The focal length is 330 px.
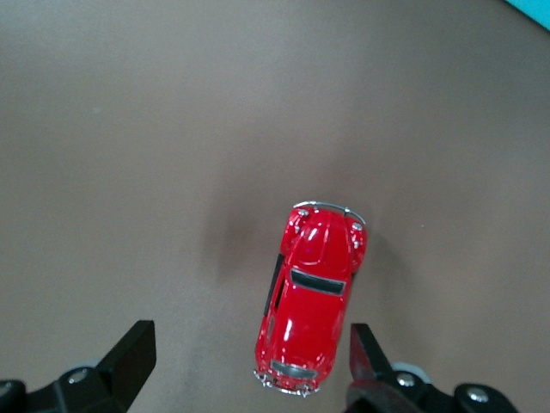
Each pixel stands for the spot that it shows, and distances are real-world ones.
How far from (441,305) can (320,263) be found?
8.7cm

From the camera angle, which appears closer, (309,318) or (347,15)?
(309,318)

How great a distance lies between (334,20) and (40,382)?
0.898ft

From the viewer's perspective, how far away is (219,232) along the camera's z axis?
192 millimetres

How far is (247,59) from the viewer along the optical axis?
0.191 m

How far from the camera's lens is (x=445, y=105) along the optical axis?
0.189 meters

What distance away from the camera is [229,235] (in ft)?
0.629

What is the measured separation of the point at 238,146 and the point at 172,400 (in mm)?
154

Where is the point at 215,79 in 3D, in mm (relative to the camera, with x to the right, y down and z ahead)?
(-36, -74, 191)

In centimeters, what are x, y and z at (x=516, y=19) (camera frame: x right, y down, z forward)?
(13.3, -10.5, 18.4)

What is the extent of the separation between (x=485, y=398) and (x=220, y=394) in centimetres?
14.8

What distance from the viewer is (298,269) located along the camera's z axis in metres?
0.163

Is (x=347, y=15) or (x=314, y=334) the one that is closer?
(x=314, y=334)

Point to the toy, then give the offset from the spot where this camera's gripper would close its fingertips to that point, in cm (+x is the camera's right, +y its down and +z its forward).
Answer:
(314, 297), offset (2.9, -1.7, -0.4)

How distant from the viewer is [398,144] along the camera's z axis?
18.9 cm

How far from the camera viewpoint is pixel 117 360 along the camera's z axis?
0.116m

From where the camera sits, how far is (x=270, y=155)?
19.2 cm
